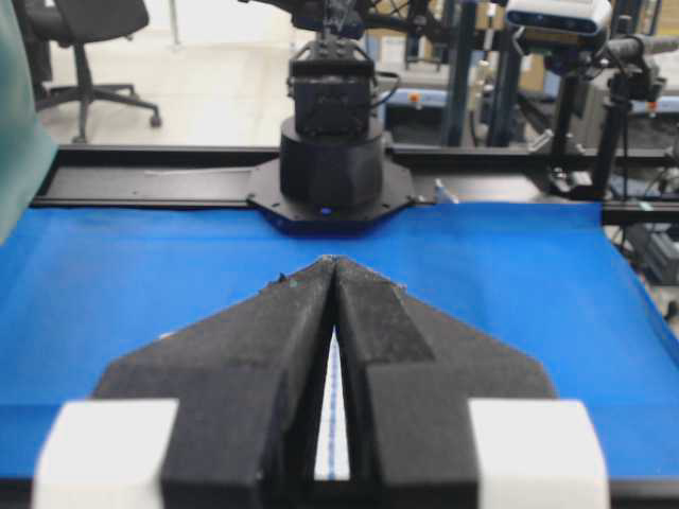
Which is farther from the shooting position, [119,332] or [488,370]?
[119,332]

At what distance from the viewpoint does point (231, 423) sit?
7.8 cm

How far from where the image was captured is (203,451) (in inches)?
2.93

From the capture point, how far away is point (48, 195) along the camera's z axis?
869 millimetres

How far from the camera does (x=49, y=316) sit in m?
0.65

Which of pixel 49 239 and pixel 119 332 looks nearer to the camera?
pixel 119 332

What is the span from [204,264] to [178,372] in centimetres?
64.5

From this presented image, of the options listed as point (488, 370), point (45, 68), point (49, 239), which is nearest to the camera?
point (488, 370)

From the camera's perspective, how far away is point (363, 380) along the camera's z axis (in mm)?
88

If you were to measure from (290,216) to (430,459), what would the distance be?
0.69 metres

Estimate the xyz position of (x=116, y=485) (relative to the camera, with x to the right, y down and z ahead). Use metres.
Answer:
(-0.023, 0.025, 0.072)

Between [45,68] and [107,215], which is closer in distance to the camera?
[107,215]

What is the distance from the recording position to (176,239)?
771mm

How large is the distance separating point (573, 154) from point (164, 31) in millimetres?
4574

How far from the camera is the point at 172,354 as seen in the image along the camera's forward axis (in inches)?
3.75

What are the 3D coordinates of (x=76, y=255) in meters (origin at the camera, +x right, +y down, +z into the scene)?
(-0.276, 0.005, 0.742)

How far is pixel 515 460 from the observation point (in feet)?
0.24

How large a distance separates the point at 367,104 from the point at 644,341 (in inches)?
14.31

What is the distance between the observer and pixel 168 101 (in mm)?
4012

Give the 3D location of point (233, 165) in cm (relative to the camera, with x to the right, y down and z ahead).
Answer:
(-13.1, -11.9, 94.7)

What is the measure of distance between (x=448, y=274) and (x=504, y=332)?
0.362 ft

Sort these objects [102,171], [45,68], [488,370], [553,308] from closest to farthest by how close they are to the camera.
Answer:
1. [488,370]
2. [553,308]
3. [102,171]
4. [45,68]

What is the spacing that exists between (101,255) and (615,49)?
612mm
